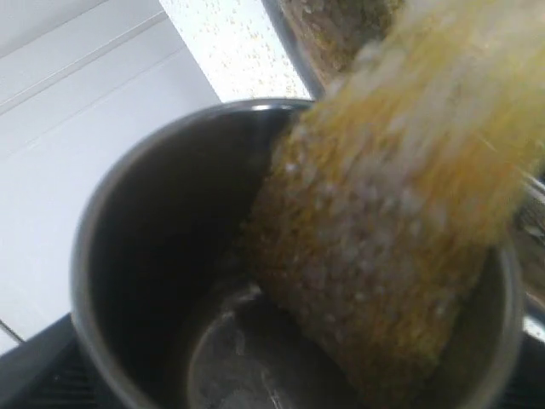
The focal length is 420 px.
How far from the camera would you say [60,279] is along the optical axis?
2.442 feet

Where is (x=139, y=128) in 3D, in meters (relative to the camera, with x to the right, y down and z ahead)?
(-0.248, -0.108, 0.790)

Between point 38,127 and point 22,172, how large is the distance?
79 millimetres

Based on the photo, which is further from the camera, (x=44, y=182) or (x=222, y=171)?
(x=44, y=182)

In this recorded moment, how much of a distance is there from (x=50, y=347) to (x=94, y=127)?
75.1 centimetres

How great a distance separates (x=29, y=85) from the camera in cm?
69.7

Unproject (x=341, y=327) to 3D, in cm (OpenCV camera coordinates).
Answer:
(1.5, 3.1, 9.2)

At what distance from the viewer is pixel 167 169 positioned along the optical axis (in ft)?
0.33

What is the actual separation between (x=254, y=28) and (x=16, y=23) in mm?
612

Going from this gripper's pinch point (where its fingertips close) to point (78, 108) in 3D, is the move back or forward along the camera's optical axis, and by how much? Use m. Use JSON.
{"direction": "forward", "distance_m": 0.618}

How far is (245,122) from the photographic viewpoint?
0.344ft

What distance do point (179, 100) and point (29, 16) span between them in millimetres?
274

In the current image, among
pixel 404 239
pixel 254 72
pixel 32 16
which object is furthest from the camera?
pixel 32 16

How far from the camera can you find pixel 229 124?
0.10m

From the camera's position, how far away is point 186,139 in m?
0.10

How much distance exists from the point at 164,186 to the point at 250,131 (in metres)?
0.03

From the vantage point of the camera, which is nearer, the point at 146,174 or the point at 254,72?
the point at 146,174

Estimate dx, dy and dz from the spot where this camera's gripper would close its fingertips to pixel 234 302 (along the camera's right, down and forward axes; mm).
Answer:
(-13, 4, 9)

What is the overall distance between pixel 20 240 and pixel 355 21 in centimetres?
73.8

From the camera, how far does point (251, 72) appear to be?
287 mm

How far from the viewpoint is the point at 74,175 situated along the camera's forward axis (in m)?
0.74

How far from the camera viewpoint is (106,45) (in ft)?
2.47

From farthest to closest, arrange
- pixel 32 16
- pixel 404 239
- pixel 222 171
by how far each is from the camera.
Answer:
1. pixel 32 16
2. pixel 222 171
3. pixel 404 239

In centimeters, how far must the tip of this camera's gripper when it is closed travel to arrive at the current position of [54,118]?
72.0

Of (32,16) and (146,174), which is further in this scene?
(32,16)

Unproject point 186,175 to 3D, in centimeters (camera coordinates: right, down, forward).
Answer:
(-2.1, -0.3, 10.4)

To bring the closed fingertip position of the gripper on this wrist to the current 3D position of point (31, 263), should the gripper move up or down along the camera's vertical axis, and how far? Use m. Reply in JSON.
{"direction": "down", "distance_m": 0.101}
